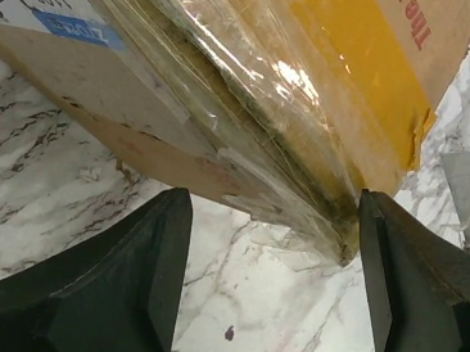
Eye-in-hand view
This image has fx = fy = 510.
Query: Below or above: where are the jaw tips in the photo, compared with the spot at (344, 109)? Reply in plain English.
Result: The jaw tips appear below the spot at (344, 109) in the photo.
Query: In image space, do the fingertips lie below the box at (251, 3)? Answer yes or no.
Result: Yes.
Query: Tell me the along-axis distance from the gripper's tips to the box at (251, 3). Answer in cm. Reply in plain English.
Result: Roughly 1.4 centimetres ahead of the tips.
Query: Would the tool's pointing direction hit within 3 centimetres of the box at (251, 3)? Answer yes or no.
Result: No
